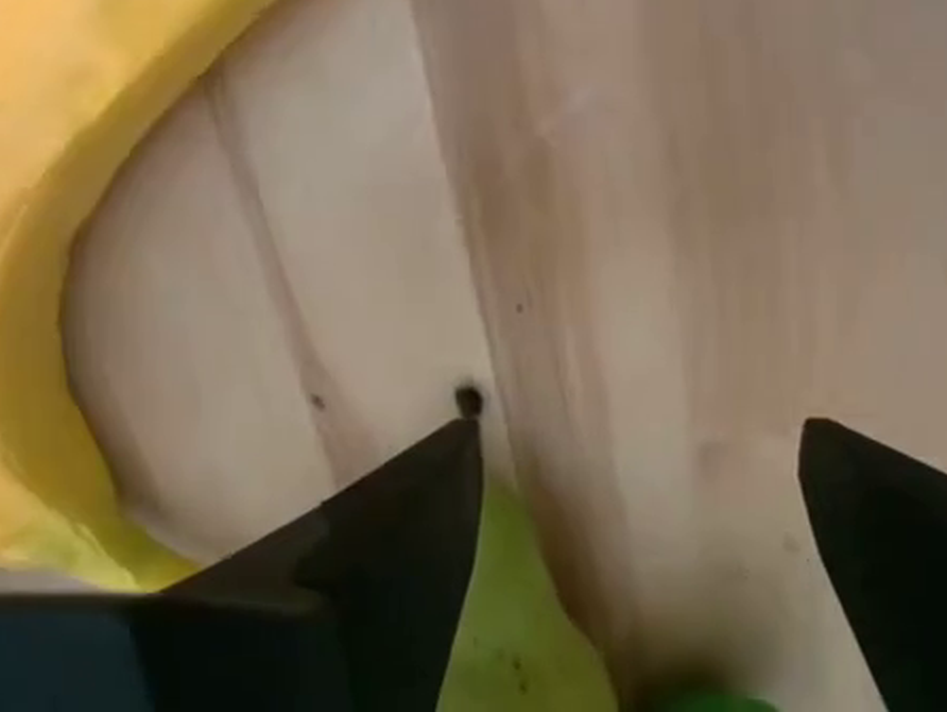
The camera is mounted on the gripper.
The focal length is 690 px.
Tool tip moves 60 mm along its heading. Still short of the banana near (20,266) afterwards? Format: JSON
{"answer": false}
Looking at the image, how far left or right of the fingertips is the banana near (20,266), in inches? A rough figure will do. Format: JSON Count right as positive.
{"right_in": -5}
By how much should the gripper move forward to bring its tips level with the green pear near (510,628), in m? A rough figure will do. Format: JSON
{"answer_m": 0.02}
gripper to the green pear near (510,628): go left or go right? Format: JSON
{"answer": "left"}
